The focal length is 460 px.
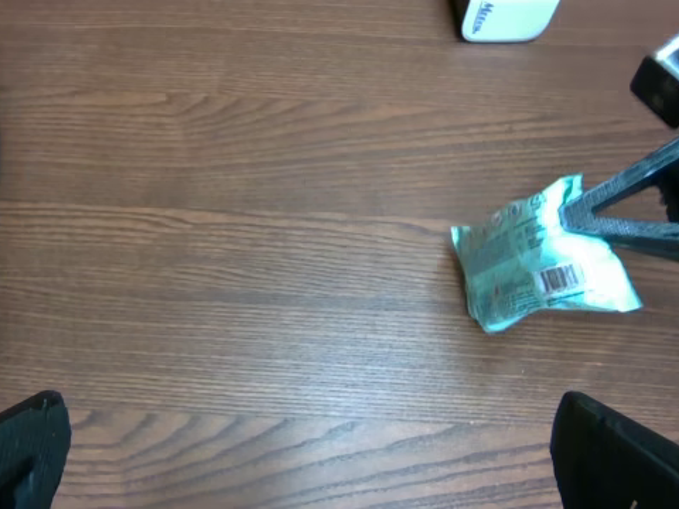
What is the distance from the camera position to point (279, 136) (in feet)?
1.359

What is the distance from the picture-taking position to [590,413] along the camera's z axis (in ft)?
0.272

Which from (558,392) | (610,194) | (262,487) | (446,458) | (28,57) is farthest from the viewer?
(28,57)

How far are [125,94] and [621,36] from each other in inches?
20.44

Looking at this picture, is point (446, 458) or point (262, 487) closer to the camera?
point (262, 487)

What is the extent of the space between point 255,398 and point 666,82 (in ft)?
1.049

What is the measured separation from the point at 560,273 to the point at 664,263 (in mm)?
193

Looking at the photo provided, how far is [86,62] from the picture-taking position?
427mm

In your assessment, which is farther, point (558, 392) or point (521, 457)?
point (558, 392)

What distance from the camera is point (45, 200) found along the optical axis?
0.364 meters

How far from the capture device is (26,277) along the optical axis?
1.103 ft

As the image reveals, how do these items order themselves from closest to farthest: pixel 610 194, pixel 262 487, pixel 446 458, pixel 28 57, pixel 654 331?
pixel 610 194 → pixel 262 487 → pixel 446 458 → pixel 654 331 → pixel 28 57

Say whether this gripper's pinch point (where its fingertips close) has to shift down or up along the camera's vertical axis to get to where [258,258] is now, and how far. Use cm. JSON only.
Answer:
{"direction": "up", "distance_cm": 3.1}

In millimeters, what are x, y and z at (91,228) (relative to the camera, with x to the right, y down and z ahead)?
(-202, -21, 358)

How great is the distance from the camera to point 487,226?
33.7cm

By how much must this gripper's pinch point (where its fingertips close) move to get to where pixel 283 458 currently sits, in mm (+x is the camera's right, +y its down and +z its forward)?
(-29, 105, 213)

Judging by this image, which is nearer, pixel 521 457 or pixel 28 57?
pixel 521 457

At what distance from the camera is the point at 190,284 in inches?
13.76

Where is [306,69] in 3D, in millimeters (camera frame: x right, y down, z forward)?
(-33, -181, 450)

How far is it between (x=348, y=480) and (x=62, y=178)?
0.331 meters

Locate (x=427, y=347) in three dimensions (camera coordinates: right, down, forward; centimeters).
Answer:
(6.6, 7.0, 35.1)

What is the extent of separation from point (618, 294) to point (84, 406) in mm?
344

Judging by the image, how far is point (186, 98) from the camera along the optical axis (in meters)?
0.421

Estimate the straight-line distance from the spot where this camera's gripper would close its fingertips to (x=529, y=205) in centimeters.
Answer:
24.2

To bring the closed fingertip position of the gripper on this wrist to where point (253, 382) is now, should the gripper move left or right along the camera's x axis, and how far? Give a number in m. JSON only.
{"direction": "left", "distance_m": 0.053}

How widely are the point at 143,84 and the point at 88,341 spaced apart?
0.248 metres

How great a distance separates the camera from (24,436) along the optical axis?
7.6 cm
